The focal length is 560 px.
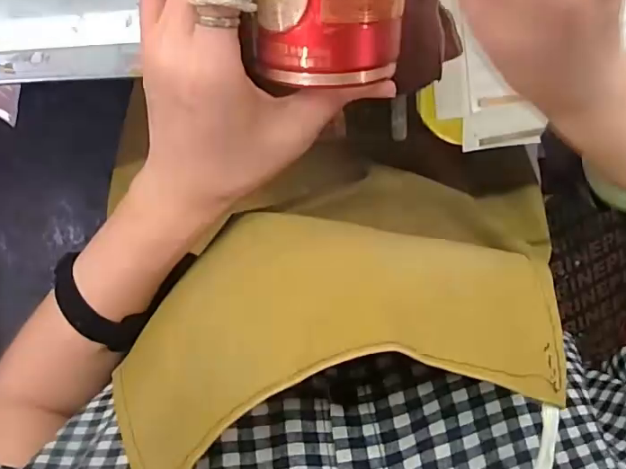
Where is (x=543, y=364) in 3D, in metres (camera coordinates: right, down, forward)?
(0.088, 0.054, 0.198)

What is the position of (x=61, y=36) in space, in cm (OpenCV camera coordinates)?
(-17.1, -12.7, 32.8)

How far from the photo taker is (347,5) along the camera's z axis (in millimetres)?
246

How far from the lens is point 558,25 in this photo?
174mm

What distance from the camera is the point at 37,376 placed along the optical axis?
31.8 centimetres

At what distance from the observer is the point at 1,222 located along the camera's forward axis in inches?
39.73

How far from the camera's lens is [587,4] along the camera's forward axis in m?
0.168

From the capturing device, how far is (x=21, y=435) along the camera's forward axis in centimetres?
29.5

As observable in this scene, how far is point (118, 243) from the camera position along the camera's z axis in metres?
0.296

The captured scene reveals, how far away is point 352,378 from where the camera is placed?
234mm

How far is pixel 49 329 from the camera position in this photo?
13.01 inches
